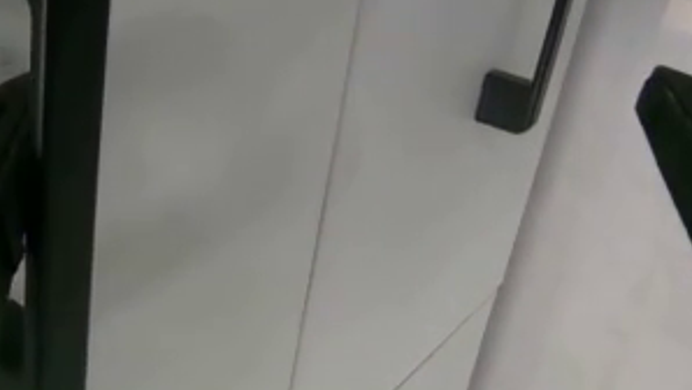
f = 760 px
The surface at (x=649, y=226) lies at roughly 484mm from the camera.
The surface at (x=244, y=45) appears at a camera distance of 170mm.
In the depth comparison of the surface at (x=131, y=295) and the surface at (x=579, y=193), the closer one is the surface at (x=131, y=295).
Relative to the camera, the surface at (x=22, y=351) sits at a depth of 111mm.
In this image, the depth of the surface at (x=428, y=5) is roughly 241mm.
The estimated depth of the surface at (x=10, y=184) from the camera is 96mm.
